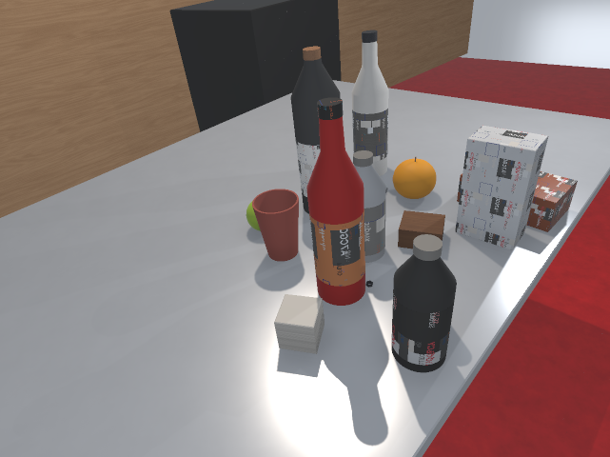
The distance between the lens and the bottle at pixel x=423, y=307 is 459 mm.
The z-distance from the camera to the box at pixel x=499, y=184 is 649 mm.
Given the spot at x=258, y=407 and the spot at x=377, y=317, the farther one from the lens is the spot at x=377, y=317.
